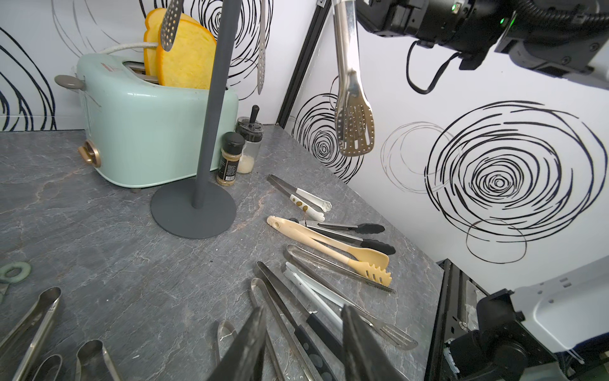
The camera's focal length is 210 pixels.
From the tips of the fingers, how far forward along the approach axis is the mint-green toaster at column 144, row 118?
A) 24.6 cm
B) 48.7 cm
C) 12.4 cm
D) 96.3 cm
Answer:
A)
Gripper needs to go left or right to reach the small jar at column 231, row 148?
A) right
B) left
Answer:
B)
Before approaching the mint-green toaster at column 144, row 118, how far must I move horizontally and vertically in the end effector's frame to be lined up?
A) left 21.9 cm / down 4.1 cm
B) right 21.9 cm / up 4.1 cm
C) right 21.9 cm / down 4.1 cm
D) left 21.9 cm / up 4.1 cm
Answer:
D)
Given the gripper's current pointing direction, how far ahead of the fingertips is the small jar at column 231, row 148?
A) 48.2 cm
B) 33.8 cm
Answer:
B)
